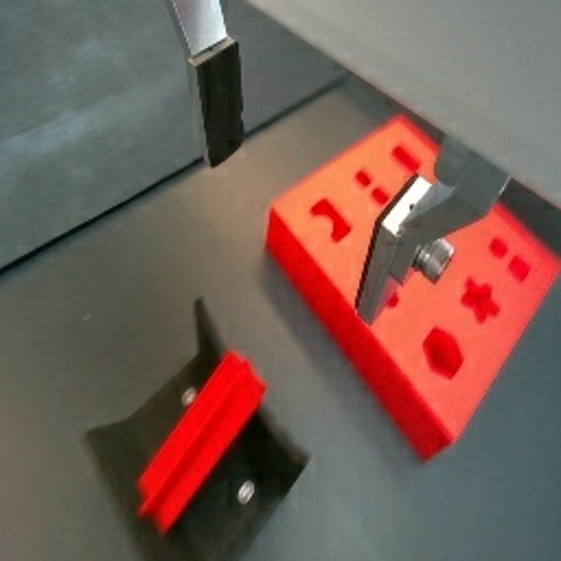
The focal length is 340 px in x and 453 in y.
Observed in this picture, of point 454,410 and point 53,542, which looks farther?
point 454,410

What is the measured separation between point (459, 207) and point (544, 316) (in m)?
0.421

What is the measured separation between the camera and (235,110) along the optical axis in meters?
0.156

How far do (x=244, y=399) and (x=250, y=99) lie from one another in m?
0.342

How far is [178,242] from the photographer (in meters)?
0.375

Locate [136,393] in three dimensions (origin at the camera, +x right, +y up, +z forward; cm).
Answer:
(-12.0, -7.4, 29.8)

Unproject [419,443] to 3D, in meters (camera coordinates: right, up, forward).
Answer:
(0.129, -0.109, 0.301)

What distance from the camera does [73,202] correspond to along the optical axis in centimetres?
35.3

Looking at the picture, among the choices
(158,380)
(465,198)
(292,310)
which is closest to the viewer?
(465,198)

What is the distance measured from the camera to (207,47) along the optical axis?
0.138 meters

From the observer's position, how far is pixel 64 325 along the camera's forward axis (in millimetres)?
315

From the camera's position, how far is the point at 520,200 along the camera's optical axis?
455 millimetres

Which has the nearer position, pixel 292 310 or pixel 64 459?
pixel 64 459

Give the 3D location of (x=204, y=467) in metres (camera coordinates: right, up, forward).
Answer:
(-0.047, -0.095, 0.231)

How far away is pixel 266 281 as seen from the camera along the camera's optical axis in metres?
0.369

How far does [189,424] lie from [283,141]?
33.1 cm

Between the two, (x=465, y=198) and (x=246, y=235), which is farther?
(x=246, y=235)

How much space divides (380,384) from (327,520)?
10.1cm

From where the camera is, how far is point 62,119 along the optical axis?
1.132 feet

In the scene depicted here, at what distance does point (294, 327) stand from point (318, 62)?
34.6 centimetres

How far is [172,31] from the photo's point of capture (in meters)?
0.403

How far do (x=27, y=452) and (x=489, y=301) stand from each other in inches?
16.68

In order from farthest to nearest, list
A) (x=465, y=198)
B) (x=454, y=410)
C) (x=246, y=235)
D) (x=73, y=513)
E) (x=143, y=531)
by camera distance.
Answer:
(x=246, y=235)
(x=454, y=410)
(x=73, y=513)
(x=143, y=531)
(x=465, y=198)
